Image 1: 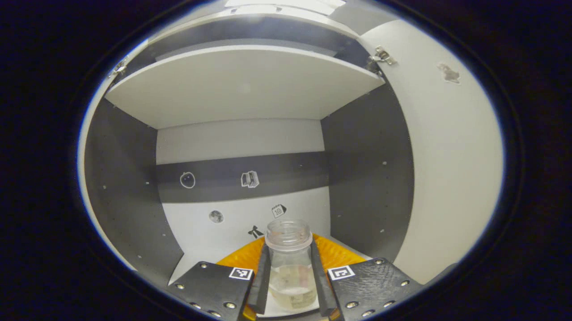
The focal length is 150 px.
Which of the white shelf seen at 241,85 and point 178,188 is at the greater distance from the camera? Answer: point 178,188
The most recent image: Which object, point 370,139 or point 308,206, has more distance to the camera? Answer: point 308,206
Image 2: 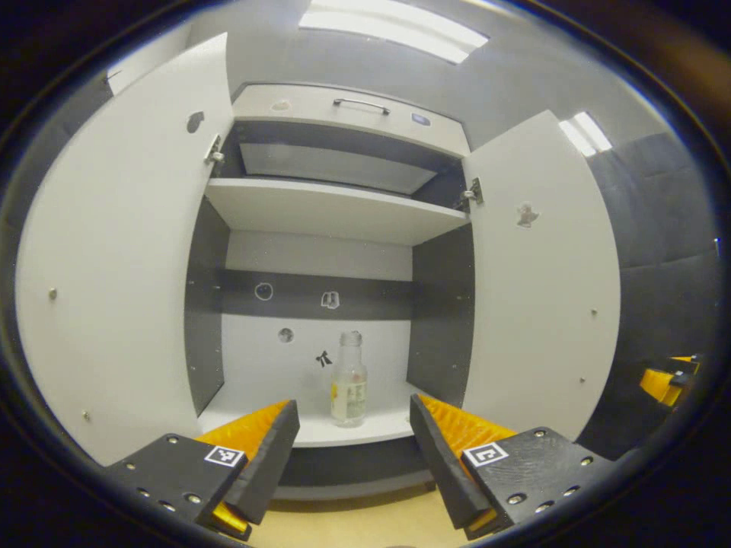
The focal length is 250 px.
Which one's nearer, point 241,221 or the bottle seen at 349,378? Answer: bottle seen at 349,378
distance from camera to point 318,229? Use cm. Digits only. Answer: 57.3
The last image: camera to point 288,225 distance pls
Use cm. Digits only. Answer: 54.5
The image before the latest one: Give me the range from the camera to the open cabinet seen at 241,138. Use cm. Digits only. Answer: 36.0
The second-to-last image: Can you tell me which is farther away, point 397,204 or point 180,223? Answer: point 180,223
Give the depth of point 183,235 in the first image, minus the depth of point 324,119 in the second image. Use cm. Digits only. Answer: -9.4
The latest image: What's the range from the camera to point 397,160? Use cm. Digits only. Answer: 52.2
